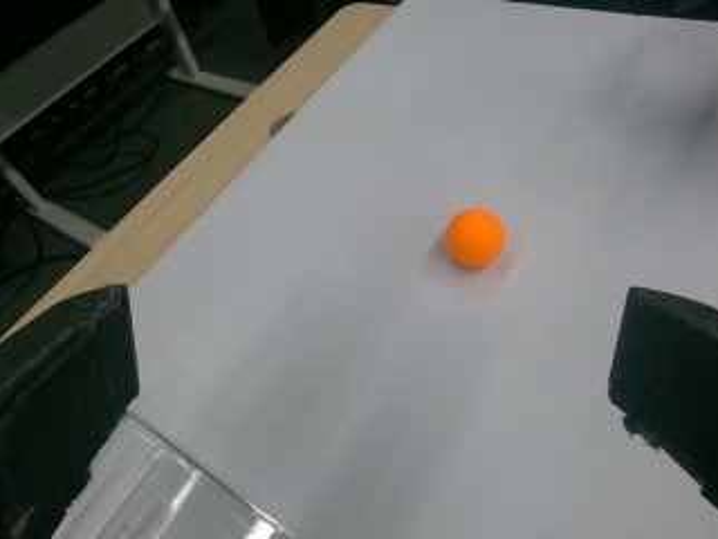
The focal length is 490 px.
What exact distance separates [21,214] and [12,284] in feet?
0.973

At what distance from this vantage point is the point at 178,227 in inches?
18.10

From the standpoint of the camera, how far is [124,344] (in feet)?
0.257

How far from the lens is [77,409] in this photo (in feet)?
0.215

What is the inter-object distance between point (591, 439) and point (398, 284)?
0.155 metres

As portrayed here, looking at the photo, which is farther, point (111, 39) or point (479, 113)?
point (111, 39)

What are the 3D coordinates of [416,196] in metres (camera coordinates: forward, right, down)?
(0.409, 0.047, -0.061)

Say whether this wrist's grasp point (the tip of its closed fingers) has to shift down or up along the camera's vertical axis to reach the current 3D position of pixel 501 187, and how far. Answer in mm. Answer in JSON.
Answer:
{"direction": "up", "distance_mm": 74}

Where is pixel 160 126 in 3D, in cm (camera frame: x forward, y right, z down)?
(169.5, -70.9, -50.9)

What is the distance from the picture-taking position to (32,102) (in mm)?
1479

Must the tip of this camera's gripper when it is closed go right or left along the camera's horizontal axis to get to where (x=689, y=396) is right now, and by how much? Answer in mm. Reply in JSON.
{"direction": "right", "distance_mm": 46}

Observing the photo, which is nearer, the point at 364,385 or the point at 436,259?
the point at 364,385

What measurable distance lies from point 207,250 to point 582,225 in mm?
297

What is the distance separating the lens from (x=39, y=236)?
4.773 feet

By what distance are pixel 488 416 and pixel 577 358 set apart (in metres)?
0.068

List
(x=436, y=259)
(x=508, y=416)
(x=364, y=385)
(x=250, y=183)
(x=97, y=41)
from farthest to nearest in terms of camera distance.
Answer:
(x=97, y=41) > (x=250, y=183) > (x=436, y=259) > (x=364, y=385) > (x=508, y=416)

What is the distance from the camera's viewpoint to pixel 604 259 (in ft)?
1.140

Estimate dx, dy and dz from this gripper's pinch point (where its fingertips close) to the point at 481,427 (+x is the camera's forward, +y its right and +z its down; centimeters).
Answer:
(18.0, 7.0, 8.7)

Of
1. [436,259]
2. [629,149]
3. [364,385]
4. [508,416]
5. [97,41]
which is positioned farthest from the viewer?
[97,41]

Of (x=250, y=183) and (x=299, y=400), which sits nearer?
(x=299, y=400)

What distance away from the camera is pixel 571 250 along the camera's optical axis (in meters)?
0.356

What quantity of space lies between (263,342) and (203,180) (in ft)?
0.741

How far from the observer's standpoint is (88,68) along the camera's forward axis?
156.3 centimetres

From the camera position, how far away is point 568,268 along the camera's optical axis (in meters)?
0.347

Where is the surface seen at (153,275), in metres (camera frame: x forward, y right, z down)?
(0.406, -0.175, 0.005)

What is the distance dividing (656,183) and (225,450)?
1.197ft

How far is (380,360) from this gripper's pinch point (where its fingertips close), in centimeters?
22.2
